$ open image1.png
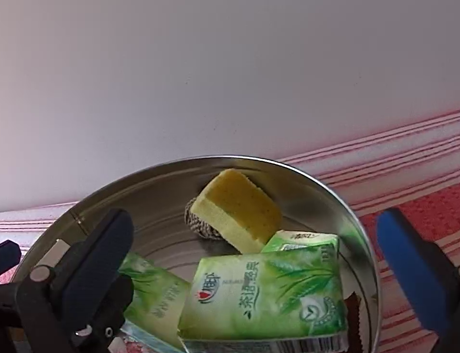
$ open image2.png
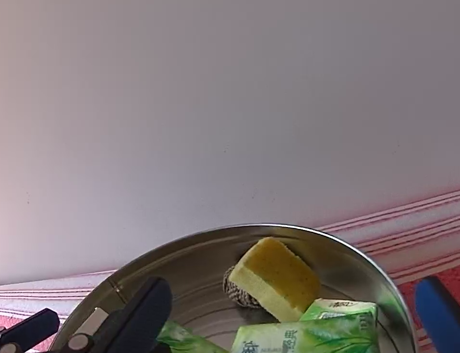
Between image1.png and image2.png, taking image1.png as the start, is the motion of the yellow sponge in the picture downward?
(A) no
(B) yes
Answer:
(B) yes
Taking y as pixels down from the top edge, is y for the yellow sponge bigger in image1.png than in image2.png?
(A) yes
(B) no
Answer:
(B) no
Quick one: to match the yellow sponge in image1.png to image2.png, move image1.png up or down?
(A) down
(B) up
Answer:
(A) down
